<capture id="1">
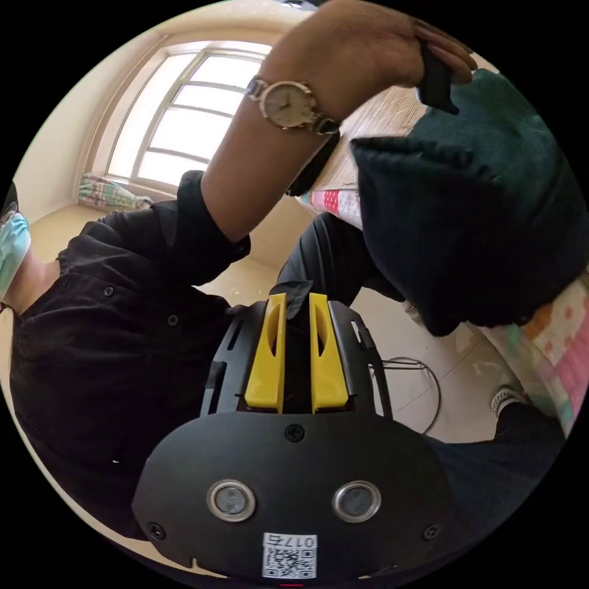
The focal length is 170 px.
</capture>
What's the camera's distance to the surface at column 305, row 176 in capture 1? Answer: 51.2cm.
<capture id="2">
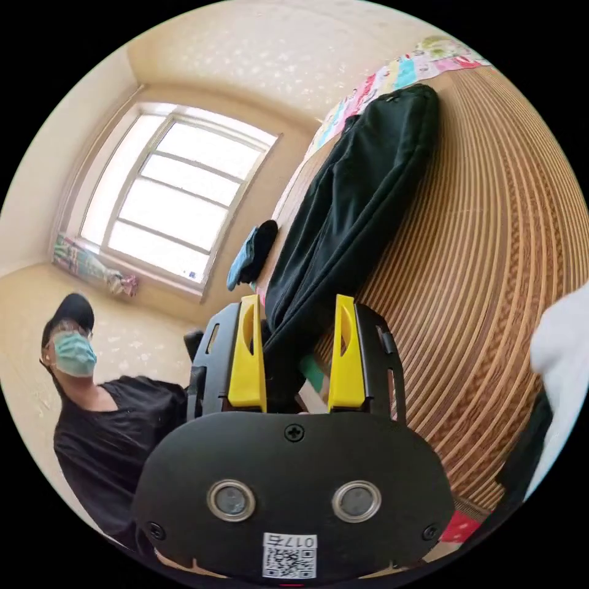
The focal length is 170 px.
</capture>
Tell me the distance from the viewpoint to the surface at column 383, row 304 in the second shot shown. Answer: 16.3cm.
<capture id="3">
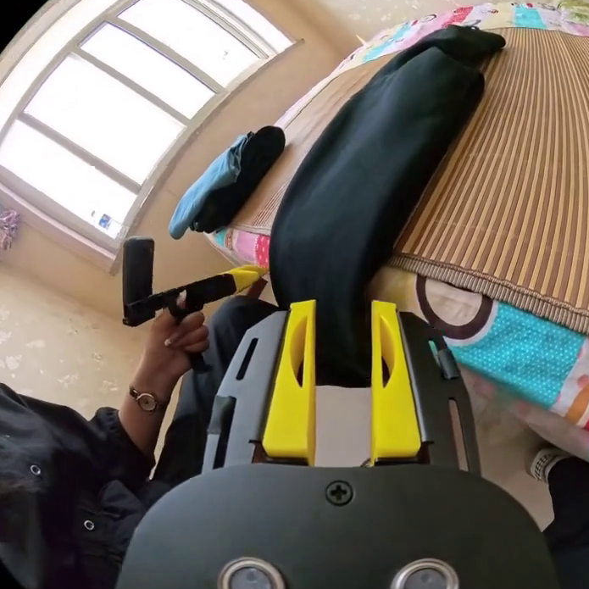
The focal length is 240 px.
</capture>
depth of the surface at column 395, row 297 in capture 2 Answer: 15.3cm.
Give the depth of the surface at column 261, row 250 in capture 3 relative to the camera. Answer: 39.7cm.
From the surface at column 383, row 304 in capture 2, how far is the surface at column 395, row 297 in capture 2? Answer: 1.4cm.
